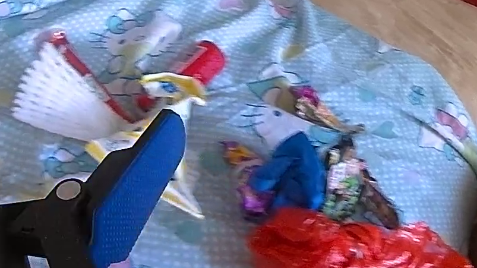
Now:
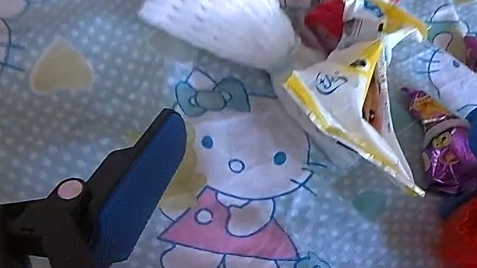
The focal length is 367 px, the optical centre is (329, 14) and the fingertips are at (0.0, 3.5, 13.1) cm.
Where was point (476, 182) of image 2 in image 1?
[269, 209]
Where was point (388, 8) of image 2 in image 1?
[187, 83]
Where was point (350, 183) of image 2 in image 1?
[173, 216]
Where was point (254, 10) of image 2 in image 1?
[78, 104]
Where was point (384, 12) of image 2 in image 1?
[180, 88]
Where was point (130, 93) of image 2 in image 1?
[23, 168]
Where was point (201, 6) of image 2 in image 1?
[47, 107]
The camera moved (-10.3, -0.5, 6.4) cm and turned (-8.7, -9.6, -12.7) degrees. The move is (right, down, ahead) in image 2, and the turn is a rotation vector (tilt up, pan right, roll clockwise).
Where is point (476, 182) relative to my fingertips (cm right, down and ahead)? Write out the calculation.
Match in image 1: (269, 209)
Lens distortion: too large to triangulate
Depth ≈ 17.2 cm
Right of the camera ≈ 8.0 cm
Down from the camera ≈ 9.1 cm
Offset = (right, down, depth) - fingertips = (8.0, 9.1, 17.2) - (0.0, 3.5, 13.1) = (8.0, 5.6, 4.1) cm
Between the fingers? no
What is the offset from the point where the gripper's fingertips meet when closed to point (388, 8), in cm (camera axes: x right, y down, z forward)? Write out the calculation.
Match in image 1: (187, 83)
Lens distortion: too large to triangulate
Depth ≈ 20.5 cm
Right of the camera = (x - centre x) * depth / focal length = (388 - 329) * 20.5 / 367 = 3.3 cm
Down from the camera = (y - centre y) * depth / focal length = (8 - 14) * 20.5 / 367 = -0.3 cm
Offset = (right, down, depth) - fingertips = (3.3, -0.3, 20.5) - (0.0, 3.5, 13.1) = (3.3, -3.8, 7.4) cm
Between the fingers? no
